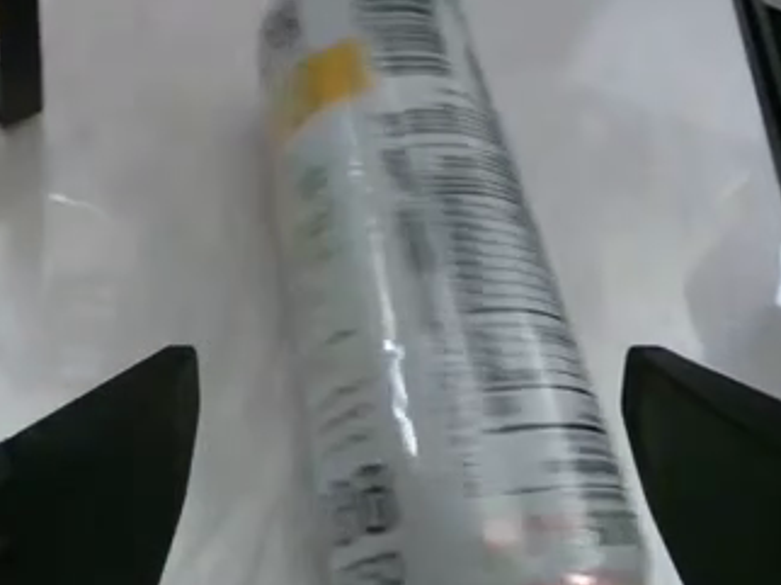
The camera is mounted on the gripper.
The tall silver can at (437, 321) is located 3cm from the end effector's fingertips.
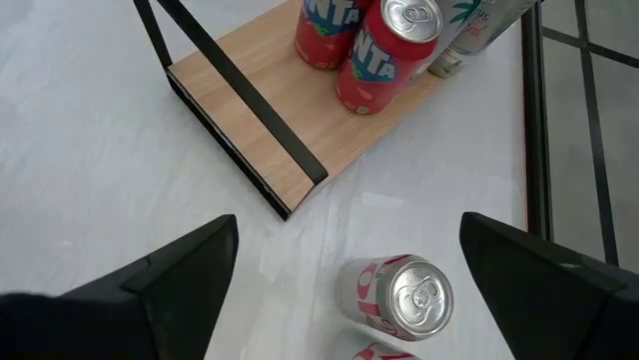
The silver can is located 16cm from the end effector's fingertips.
